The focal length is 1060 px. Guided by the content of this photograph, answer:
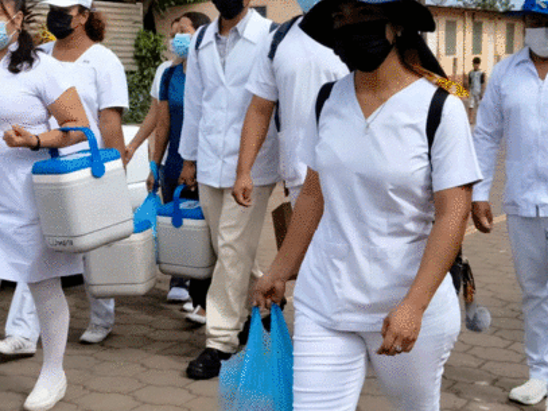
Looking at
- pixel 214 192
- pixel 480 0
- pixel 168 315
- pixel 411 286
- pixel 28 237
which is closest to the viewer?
pixel 411 286

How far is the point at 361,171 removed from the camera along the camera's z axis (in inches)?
115

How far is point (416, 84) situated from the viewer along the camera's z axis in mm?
2954

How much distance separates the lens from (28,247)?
4.74 metres

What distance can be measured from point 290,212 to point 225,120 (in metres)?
0.63

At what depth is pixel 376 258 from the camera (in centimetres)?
294

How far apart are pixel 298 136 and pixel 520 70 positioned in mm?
1107

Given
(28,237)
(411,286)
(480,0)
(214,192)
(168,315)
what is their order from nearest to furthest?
(411,286)
(28,237)
(214,192)
(168,315)
(480,0)

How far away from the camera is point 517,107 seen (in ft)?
15.3

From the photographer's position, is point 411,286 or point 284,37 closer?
point 411,286

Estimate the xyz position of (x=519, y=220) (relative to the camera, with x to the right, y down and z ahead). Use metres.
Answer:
(1.11, 0.07, 4.76)

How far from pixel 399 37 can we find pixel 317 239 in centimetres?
62

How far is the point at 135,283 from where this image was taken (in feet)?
18.9

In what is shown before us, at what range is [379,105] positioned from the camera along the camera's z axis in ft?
9.70

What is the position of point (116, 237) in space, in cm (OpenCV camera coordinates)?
(-70, 14, 481)

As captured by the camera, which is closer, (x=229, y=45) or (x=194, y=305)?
(x=229, y=45)

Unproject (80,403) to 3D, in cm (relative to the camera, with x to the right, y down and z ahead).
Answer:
(-91, 93, 506)

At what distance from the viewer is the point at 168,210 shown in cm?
587

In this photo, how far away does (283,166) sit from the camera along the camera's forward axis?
5315 millimetres

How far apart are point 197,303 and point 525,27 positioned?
8.86ft

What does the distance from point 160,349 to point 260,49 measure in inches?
71.0

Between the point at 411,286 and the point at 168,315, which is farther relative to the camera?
the point at 168,315

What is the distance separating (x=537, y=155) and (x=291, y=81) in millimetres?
1225
